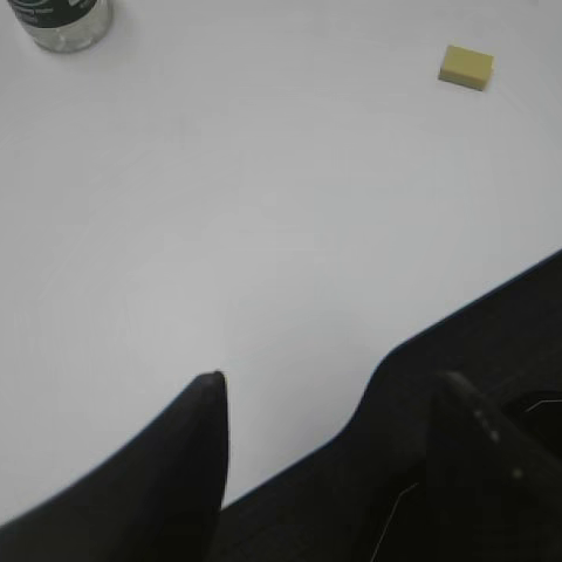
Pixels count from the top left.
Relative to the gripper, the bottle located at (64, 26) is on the left.
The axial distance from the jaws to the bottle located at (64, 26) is 30.0cm.
